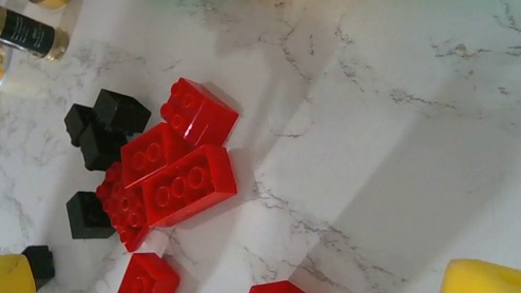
Question: Claim one: the small bottle at (x=3, y=30) sits left of the loose red legos at (x=177, y=179). Claim two: the small bottle at (x=3, y=30) sits right of the loose red legos at (x=177, y=179). Which claim is false, the second claim or the first claim?
Answer: the second claim

Question: In an upside-down mirrored copy of this picture, flipped only top to bottom, which half holds the small bottle at (x=3, y=30): right or left?
Answer: left

Question: With a depth crop keeping only points farther than some threshold, which of the loose red legos at (x=177, y=179) or the small bottle at (x=3, y=30) could be kept while the other is removed?
Answer: the small bottle

